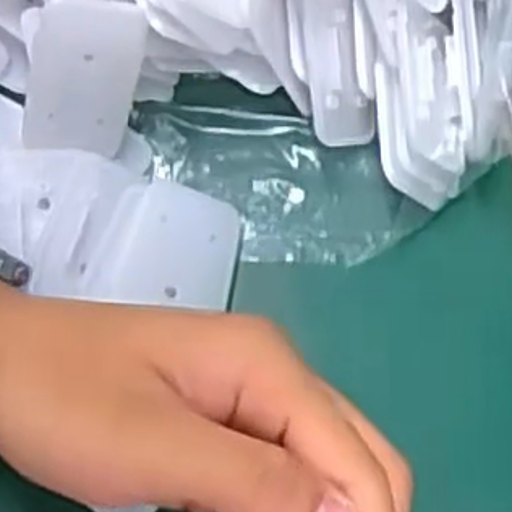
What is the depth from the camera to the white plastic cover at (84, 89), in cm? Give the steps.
Opposite edges: (86, 0), (86, 152)
Actual size across the view ~ 6.2 cm
Apparent size = 152 - 0 = 152 px
Focal length ~ 1020 px
Depth = focal length * actual size / apparent size = 1020 * 6.2 / 152 = 41.6 cm
